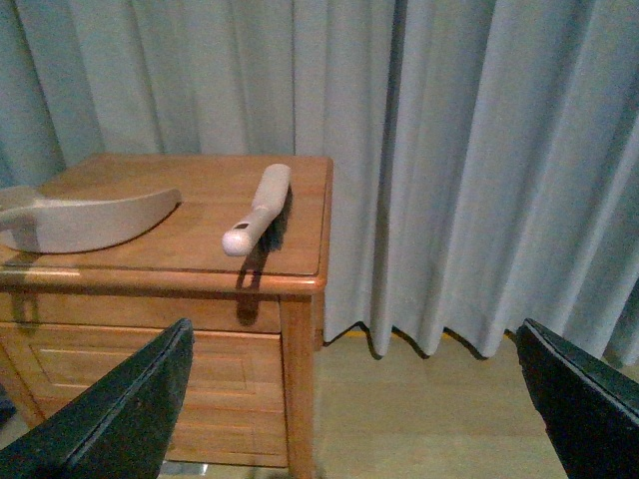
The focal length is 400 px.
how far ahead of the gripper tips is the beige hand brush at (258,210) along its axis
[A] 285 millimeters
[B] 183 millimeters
[A]
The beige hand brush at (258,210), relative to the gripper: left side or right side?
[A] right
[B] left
[B]
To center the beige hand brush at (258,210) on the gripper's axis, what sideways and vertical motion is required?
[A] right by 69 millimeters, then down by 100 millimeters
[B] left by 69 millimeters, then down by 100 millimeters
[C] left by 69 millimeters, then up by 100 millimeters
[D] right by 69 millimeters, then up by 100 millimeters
[B]
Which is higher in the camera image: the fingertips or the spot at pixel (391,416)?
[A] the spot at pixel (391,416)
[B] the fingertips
[B]
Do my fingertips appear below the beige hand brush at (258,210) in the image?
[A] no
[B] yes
[B]
